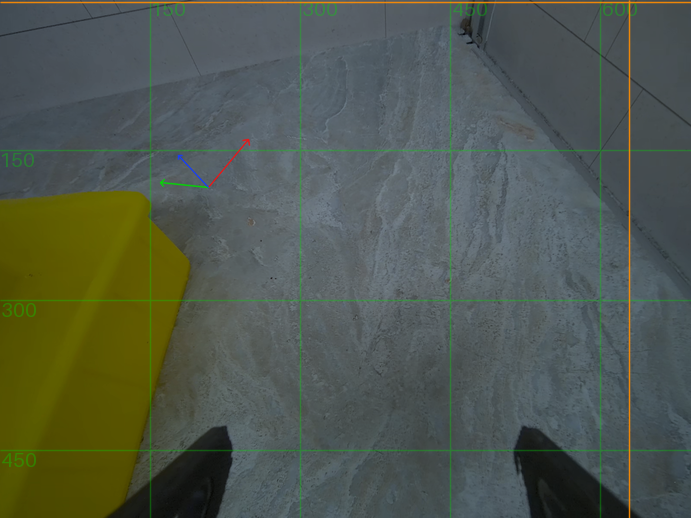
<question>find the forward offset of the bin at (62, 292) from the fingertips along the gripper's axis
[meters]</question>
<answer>0.156 m in the pointing direction.</answer>
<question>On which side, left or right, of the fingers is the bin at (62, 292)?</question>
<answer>Should be left.</answer>
